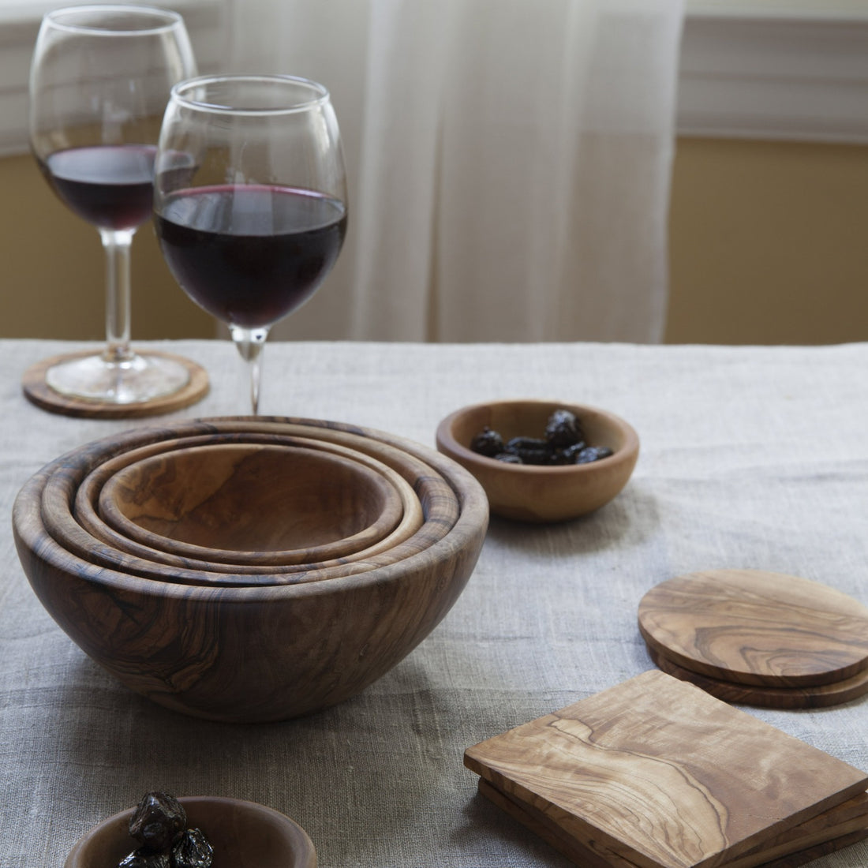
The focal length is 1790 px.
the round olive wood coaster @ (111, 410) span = 10 centimetres
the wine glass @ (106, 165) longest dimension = 23 centimetres
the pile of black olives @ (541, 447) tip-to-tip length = 7 centimetres
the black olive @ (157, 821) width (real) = 2 centimetres
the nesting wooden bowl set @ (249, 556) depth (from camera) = 68 centimetres
